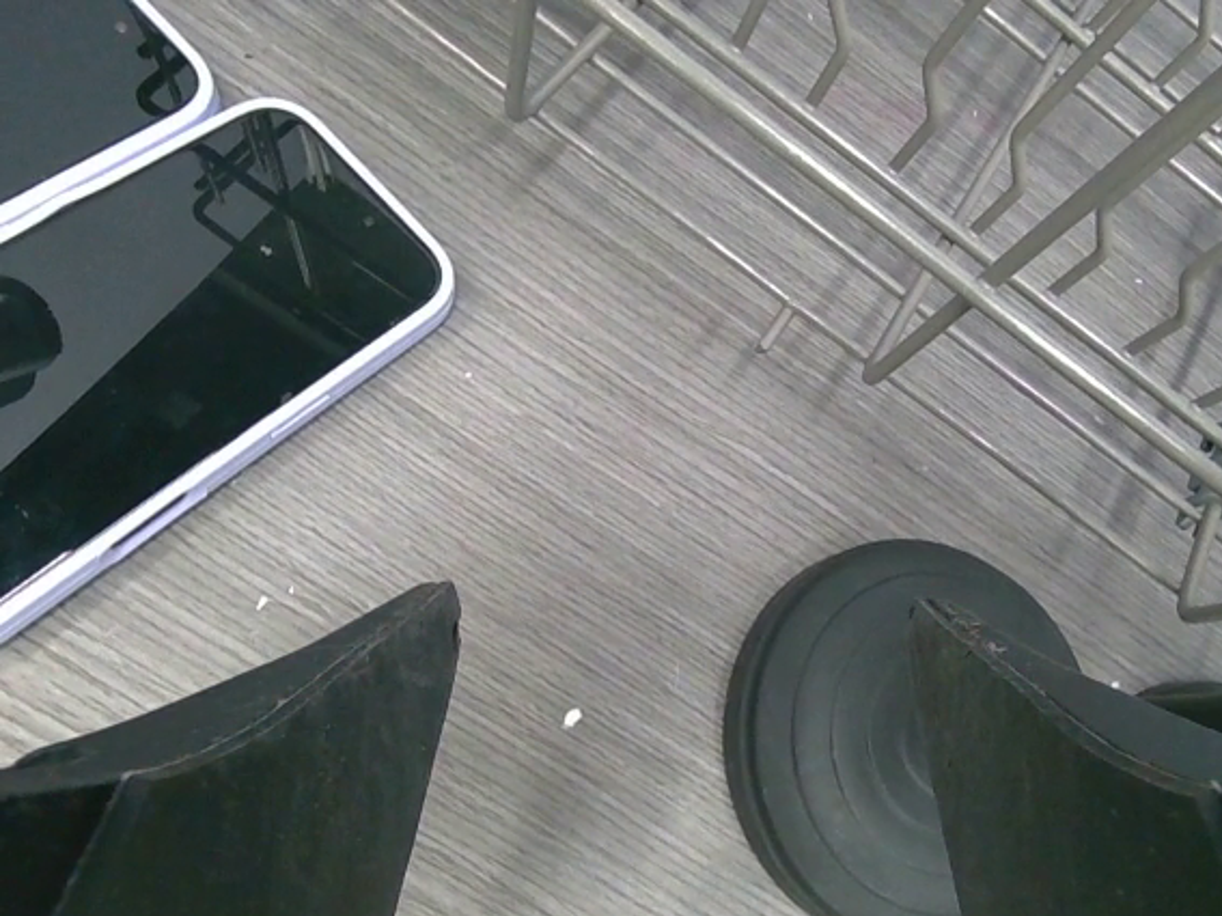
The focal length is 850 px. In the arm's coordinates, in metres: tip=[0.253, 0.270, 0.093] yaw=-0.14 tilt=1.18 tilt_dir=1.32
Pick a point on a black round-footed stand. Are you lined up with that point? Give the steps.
Black round-footed stand: at (835, 807)
Where the gripper would land if lowered vertically: (603, 667)
Gap right in the image: about 0.065 m
Gap up in the image: about -0.035 m
Image right, in the arm's axes = (cos(yaw), sin(yaw)) = (cos(-0.14), sin(-0.14)) = (0.990, -0.140)
Image up, in the arm's axes = (-sin(yaw), cos(yaw)) = (0.140, 0.990)
Move = gap right * image right + gap up * image up = 0.065 * (0.990, -0.140) + (-0.035) * (0.140, 0.990) = (0.059, -0.044) m
Target = tip + move = (0.253, 0.270) + (0.059, -0.044) = (0.312, 0.226) m
Distance to move = sqrt(0.059^2 + (-0.044)^2) = 0.074 m
Lined up (within 0.02 m)? 0.074 >= 0.02, so no
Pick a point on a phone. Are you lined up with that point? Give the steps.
Phone: at (207, 292)
Where the gripper would land if lowered vertically: (603, 667)
Gap right in the image: about -0.103 m
Gap up in the image: about 0.084 m
Image right, in the arm's axes = (cos(yaw), sin(yaw)) = (cos(-0.14), sin(-0.14)) = (0.990, -0.140)
Image up, in the arm's axes = (-sin(yaw), cos(yaw)) = (0.140, 0.990)
Move = gap right * image right + gap up * image up = -0.103 * (0.990, -0.140) + 0.084 * (0.140, 0.990) = (-0.090, 0.098) m
Target = tip + move = (0.253, 0.270) + (-0.090, 0.098) = (0.163, 0.368) m
Distance to move = sqrt((-0.090)^2 + 0.098^2) = 0.133 m
Lined up (within 0.02 m)? 0.133 >= 0.02, so no
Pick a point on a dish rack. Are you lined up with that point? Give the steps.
Dish rack: at (1108, 134)
Where the gripper would land if lowered vertically: (603, 667)
Gap right in the image: about 0.188 m
Gap up in the image: about 0.210 m
Image right, in the arm's axes = (cos(yaw), sin(yaw)) = (cos(-0.14), sin(-0.14)) = (0.990, -0.140)
Image up, in the arm's axes = (-sin(yaw), cos(yaw)) = (0.140, 0.990)
Move = gap right * image right + gap up * image up = 0.188 * (0.990, -0.140) + 0.210 * (0.140, 0.990) = (0.216, 0.182) m
Target = tip + move = (0.253, 0.270) + (0.216, 0.182) = (0.469, 0.452) m
Distance to move = sqrt(0.216^2 + 0.182^2) = 0.282 m
Lined up (within 0.02 m)? 0.282 >= 0.02, so no
